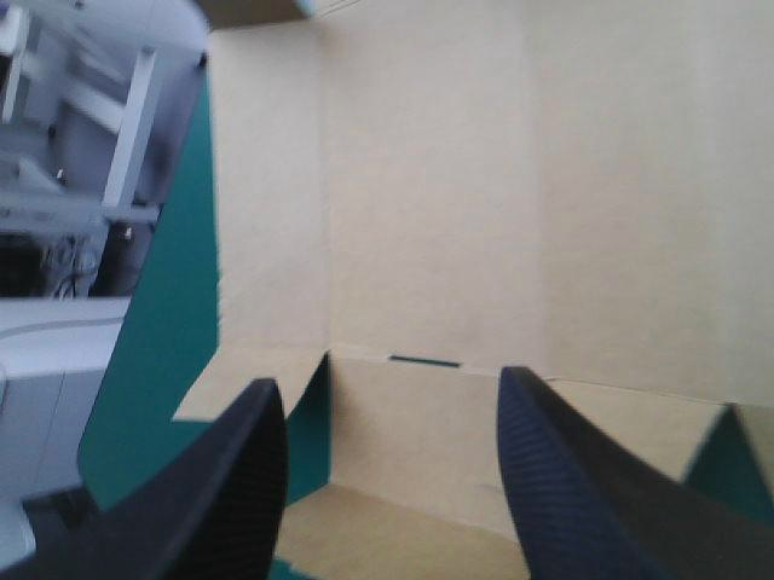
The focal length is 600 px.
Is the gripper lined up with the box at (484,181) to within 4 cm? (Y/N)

N

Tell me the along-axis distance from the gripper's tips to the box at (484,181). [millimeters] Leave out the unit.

276

